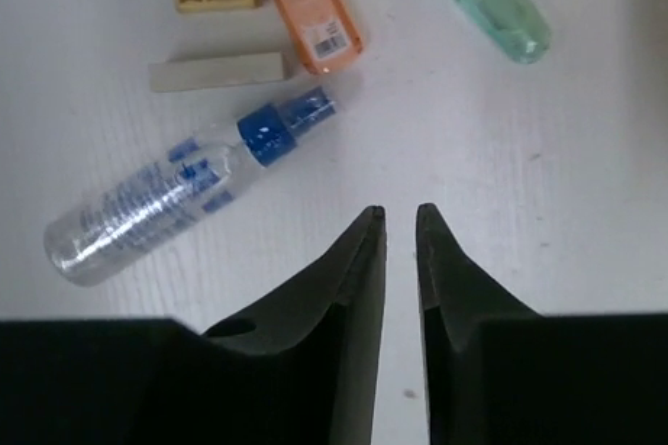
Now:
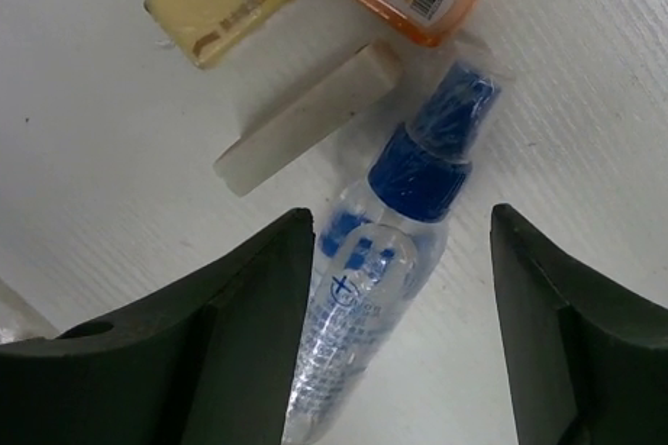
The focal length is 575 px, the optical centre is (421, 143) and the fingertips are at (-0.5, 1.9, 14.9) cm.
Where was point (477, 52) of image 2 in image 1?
[333, 87]
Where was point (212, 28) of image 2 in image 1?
out of view
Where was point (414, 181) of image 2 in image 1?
[265, 132]
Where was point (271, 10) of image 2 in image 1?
[238, 6]
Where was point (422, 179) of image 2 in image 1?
[271, 133]
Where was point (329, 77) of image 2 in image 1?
[246, 56]
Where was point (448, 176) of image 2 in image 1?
[285, 140]
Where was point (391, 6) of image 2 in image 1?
[304, 41]
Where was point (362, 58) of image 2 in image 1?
[273, 56]
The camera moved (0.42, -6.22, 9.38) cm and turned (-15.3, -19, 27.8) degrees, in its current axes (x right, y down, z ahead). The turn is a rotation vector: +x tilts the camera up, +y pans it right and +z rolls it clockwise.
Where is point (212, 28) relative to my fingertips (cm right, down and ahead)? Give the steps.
Same point in image 1: out of view, so can't triangulate
Depth ≈ 14.3 cm
Right of the camera = (x - centre x) · depth / focal length = (212 - 421) · 14.3 / 575 = -5.2 cm
Down from the camera = (y - centre y) · depth / focal length = (28 - 143) · 14.3 / 575 = -2.9 cm
From the fingertips = (right, down, depth) - fingertips = (-5.2, -2.9, 14.3) - (-0.5, 1.9, 14.9) = (-4.7, -4.8, -0.6) cm
Is that point where the fingertips would close? no
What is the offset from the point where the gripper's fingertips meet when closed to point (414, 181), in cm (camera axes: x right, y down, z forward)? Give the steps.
Same point in image 1: (265, 132)
Lens distortion: small
With the camera's turn undone = (265, 132) rotated by (15.3, 19, -27.8) degrees = (427, 11)
Disparity in y = 11 - 181 = -170 px
Pixels from centre = 11 - 143 = -132 px
Depth = (focal length · move down - pixels from centre · move ahead) / disparity = (575 · (-6.22) - (-132) · 9.38) / (-170) = (-3576.5 - (-1238.16)) / (-170) = -2338.34 / (-170) = 13.8 cm
Right of the camera = (x - centre x) · depth / focal length = (414 - 421) · 13.8 / 575 = -0.2 cm
Down from the camera = (y - centre y) · depth / focal length = (181 - 143) · 13.8 / 575 = 0.9 cm
From the fingertips = (right, down, depth) - fingertips = (-0.2, 0.9, 13.8) - (-0.5, 1.9, 14.9) = (0.3, -1.0, -1.1) cm
Is that point where the fingertips would close? maybe
